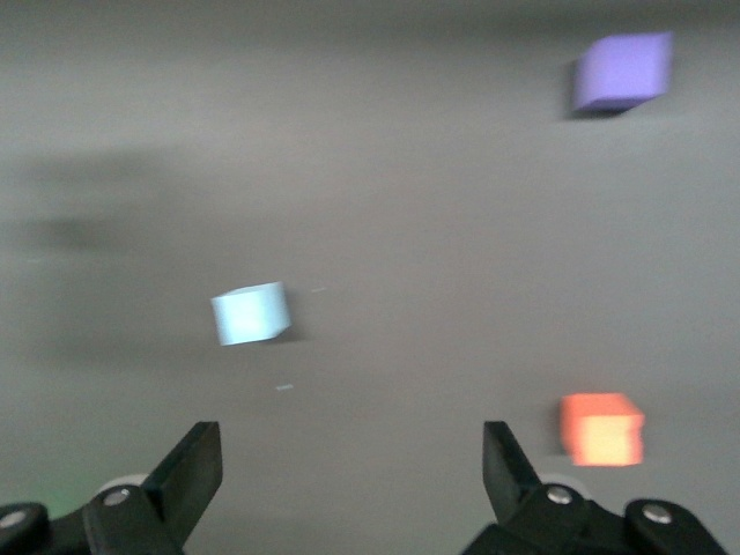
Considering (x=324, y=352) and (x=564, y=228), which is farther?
(x=324, y=352)

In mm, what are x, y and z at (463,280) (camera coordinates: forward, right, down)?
(569, 114, 1)

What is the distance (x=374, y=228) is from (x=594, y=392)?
13.86 inches

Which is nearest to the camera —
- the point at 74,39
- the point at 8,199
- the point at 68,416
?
the point at 74,39

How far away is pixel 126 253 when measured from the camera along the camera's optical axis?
24.52 inches

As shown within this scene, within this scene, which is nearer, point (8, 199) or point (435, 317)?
point (435, 317)

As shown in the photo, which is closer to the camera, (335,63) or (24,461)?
(335,63)

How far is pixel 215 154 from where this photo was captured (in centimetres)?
58.4

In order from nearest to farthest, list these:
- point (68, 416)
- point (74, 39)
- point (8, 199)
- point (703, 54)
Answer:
point (703, 54), point (74, 39), point (8, 199), point (68, 416)

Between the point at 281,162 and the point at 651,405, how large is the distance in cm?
56.4

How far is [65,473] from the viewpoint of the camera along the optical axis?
2.281 feet

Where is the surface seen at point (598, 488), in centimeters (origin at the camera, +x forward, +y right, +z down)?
(58.9, 29.9, 27.8)

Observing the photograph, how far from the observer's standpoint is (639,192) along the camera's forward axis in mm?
525

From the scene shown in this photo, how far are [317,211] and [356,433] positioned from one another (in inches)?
12.15

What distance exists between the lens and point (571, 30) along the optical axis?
1.663 ft

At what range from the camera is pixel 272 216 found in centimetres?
58.8

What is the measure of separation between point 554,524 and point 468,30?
1.814ft

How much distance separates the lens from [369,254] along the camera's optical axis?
1.900 ft

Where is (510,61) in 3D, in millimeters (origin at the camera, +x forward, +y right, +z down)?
(521, 161, -255)

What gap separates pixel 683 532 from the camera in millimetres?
90

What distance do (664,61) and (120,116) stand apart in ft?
2.206

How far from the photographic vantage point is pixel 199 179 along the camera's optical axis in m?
0.592

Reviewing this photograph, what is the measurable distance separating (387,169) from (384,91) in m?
0.093
